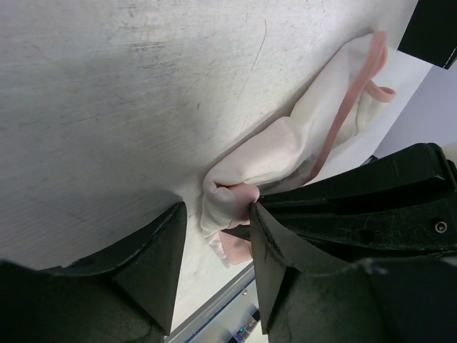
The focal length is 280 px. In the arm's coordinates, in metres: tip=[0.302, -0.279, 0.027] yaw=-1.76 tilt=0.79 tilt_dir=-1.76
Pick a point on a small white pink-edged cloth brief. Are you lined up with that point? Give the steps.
Small white pink-edged cloth brief: pixel (283, 157)
Going straight down, the gripper lands at: (206, 197)
Offset right in the image: about 0.047 m
Offset up in the image: about 0.007 m
Image right, in the arm's axes = (cos(yaw), sin(yaw)) = (cos(-1.76), sin(-1.76)) = (-0.188, -0.982)
Image up, in the arm's axes = (-sin(yaw), cos(yaw)) = (0.982, -0.188)
Move = offset right * image right + offset up * image up = 0.047 * (-0.188, -0.982) + 0.007 * (0.982, -0.188) = (-0.002, -0.047) m
New position = tip + move = (0.302, -0.279) + (-0.002, -0.047) = (0.300, -0.326) m
Length of the move = sqrt((-0.002)^2 + (-0.047)^2) = 0.047 m
Lined up (within 0.02 m)? 0.047 >= 0.02, so no
